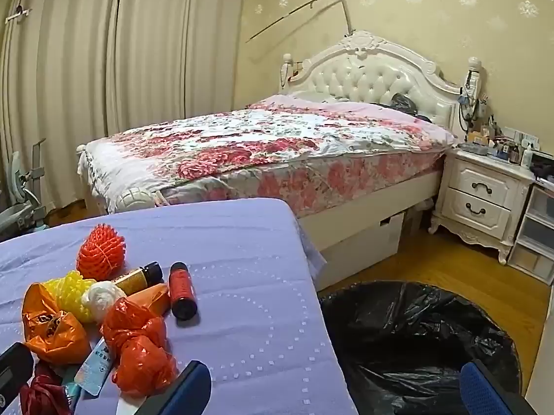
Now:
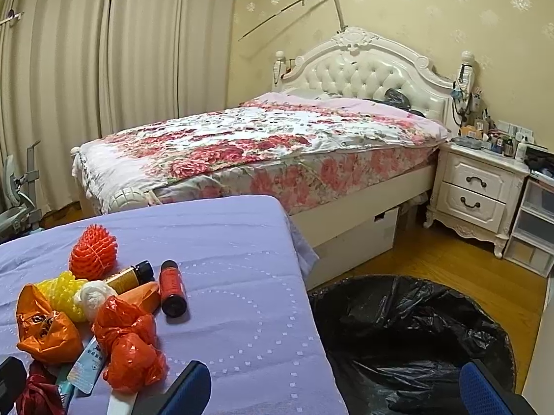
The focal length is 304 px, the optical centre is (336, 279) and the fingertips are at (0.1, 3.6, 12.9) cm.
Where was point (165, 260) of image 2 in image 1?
[175, 262]
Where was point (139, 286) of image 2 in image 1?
[148, 287]
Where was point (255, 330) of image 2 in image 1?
[266, 335]
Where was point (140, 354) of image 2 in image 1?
[151, 358]
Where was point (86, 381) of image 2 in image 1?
[94, 383]
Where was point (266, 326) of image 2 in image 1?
[278, 332]
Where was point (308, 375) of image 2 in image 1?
[320, 381]
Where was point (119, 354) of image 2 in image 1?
[129, 357]
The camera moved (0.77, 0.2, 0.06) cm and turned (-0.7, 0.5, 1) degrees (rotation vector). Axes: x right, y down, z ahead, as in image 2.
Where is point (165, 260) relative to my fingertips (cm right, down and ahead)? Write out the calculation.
Same point in image 1: (175, 262)
Lens distortion: too large to triangulate
Depth: about 28.1 cm
Right of the camera: about -17.8 cm
Down from the camera: about -2.0 cm
From the fingertips = (right, down, depth) - fingertips = (-17.8, -2.0, 28.1) - (0.1, 3.6, 12.9) = (-17.9, -5.6, 15.2) cm
Between the fingers? no
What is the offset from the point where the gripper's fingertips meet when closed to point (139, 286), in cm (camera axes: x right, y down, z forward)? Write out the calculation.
Same point in image 1: (148, 287)
Lens distortion: too large to triangulate
Depth: about 24.4 cm
Right of the camera: about -18.6 cm
Down from the camera: about 0.6 cm
From the fingertips = (right, down, depth) - fingertips = (-18.6, 0.6, 24.4) - (0.1, 3.6, 12.9) = (-18.7, -3.0, 11.5) cm
Between the fingers? no
